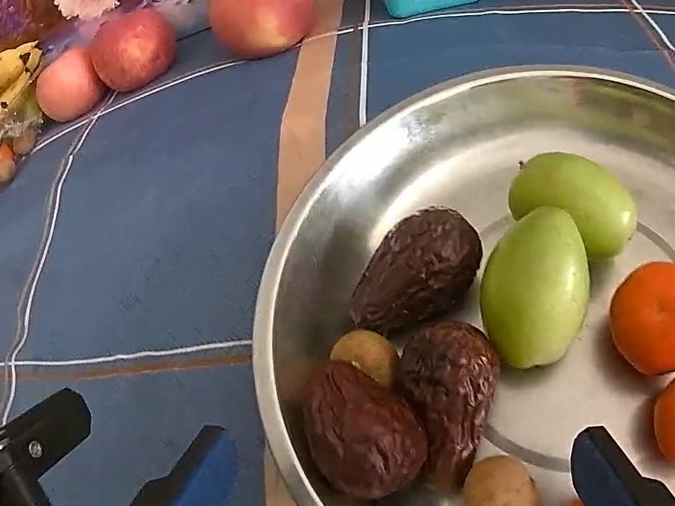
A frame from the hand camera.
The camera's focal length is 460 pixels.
> If the green mango-like fruit located at (535, 275) swapped spots with whatever lies at the centre of the frame, would the green mango-like fruit located at (535, 275) head right or left?
left
> If the green mango-like fruit located at (535, 275) were knocked straight sideways toward the closer of the photo's left and right edges, which edge would it head for, right or left?
right
